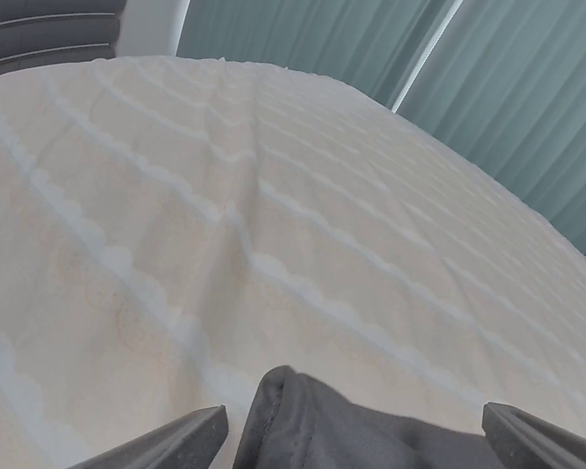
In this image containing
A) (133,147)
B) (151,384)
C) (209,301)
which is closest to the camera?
(151,384)

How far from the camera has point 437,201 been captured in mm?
405

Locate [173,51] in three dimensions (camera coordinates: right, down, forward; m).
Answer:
(-0.885, -1.300, 1.811)

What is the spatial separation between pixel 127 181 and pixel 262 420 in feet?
0.620

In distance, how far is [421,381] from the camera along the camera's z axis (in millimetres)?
144

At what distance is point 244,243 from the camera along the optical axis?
7.27 inches

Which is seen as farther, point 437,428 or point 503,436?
point 437,428

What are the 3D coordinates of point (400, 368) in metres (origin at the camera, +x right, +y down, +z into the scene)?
(0.063, 0.081, 0.148)

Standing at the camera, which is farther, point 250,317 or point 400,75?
point 400,75

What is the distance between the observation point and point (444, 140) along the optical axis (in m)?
1.277

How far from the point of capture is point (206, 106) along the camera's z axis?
36.1 centimetres

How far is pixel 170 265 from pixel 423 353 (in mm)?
169

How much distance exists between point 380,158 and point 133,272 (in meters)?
0.412

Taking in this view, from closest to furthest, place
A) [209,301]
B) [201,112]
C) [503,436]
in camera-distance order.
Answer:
[503,436], [209,301], [201,112]

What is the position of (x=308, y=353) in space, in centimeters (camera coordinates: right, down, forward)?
(0.7, 6.3, 14.1)

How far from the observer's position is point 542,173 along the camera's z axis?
1069 mm

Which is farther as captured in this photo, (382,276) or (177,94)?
(177,94)

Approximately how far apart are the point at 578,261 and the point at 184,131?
3.721 feet

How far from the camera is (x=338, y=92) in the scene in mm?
856

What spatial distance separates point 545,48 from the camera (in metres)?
0.842

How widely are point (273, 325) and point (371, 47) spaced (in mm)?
1552

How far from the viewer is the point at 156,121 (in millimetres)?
293

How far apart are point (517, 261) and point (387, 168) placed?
0.267 metres
